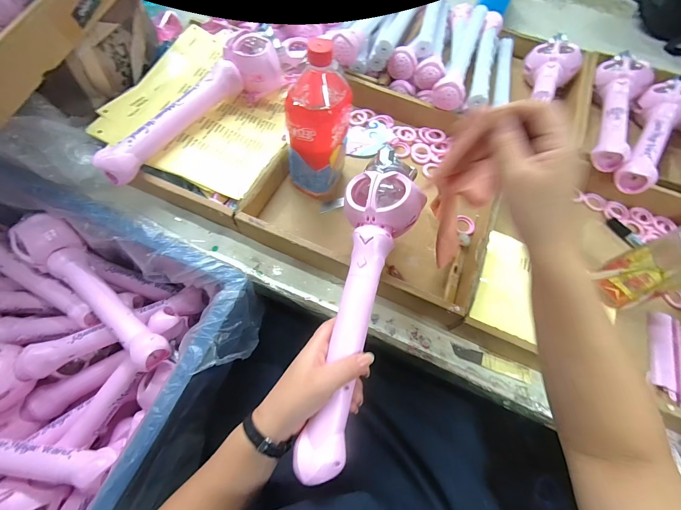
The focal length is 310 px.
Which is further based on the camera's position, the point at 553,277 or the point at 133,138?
the point at 133,138

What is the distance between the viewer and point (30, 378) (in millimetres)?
452

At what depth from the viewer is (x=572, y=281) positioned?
0.252 metres

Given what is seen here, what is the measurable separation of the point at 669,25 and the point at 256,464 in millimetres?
1289

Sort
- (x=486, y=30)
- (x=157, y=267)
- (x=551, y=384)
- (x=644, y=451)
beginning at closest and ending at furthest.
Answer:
(x=644, y=451), (x=551, y=384), (x=157, y=267), (x=486, y=30)

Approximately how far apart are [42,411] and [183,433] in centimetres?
22.1

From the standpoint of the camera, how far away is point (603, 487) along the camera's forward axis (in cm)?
24.2

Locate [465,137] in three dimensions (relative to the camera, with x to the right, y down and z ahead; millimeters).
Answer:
(110, -104, 272)

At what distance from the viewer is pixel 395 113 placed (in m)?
0.804

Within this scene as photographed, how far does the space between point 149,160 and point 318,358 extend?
0.392 metres

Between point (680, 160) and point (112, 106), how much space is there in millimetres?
1030

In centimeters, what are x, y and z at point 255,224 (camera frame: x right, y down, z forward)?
(-11.9, -4.2, 43.2)

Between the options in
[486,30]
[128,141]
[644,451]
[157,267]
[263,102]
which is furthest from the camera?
[486,30]

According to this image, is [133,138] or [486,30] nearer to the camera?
[133,138]

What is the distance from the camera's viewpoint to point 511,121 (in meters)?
0.254

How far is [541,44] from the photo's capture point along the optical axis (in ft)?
2.159

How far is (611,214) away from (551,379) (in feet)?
1.390

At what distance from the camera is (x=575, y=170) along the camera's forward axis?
0.792 feet

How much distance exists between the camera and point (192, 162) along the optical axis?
0.483 m

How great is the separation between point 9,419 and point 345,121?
0.656 metres

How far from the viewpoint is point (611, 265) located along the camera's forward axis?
0.448 meters

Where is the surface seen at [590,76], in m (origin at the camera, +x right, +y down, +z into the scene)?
(0.520, -0.371, 0.642)

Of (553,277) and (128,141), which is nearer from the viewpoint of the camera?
(553,277)
